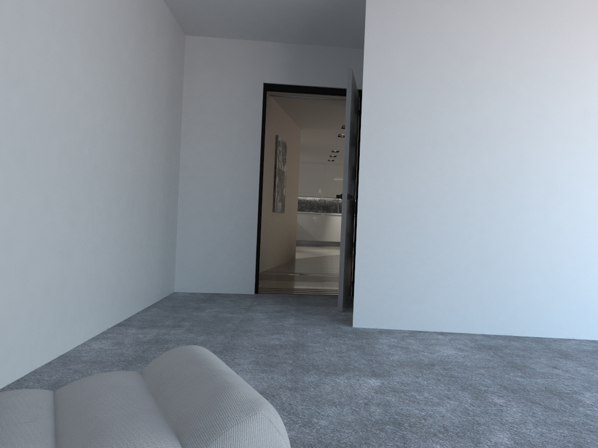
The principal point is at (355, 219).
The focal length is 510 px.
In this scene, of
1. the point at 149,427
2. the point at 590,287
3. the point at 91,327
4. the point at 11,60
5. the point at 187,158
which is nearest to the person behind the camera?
the point at 149,427

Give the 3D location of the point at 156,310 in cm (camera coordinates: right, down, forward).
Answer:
(-154, 71, 398)

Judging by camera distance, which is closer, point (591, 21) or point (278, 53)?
point (591, 21)

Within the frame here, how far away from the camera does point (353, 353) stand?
9.59ft

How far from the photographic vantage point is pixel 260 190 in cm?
509

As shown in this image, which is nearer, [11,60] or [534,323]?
[11,60]

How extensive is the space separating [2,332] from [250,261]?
2974 millimetres

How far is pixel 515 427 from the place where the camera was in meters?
1.93

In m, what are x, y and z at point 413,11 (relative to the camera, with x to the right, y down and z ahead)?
(0.42, -1.48, 3.66)

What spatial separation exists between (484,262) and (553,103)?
1.22 metres

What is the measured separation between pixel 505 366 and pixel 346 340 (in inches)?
38.5

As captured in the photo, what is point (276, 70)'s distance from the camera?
5.09m

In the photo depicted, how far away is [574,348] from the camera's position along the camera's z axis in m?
3.29

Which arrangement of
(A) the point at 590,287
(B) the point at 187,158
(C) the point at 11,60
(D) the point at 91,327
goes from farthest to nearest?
1. (B) the point at 187,158
2. (A) the point at 590,287
3. (D) the point at 91,327
4. (C) the point at 11,60

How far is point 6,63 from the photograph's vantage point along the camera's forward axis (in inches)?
81.0

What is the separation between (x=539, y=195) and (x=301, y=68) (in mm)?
2721

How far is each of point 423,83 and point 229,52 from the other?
2.30 metres

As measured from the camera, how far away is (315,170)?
15741 millimetres

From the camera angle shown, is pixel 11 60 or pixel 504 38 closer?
pixel 11 60

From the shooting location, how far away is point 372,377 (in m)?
2.49

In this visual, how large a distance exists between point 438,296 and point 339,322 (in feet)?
2.51

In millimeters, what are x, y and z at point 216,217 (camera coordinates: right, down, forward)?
(-1355, -16, 5023)

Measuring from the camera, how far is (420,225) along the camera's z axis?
3645 millimetres
